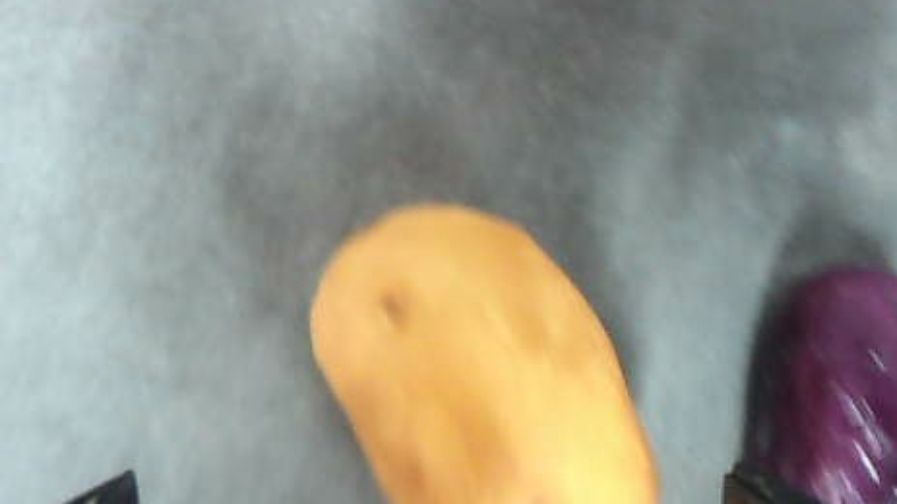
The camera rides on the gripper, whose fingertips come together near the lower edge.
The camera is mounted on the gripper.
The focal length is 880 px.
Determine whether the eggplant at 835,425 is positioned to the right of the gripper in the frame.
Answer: Yes.
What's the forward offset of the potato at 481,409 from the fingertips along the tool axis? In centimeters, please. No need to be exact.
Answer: 4 cm.
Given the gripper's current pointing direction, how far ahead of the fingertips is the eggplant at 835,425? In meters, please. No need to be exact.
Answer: 0.07 m.
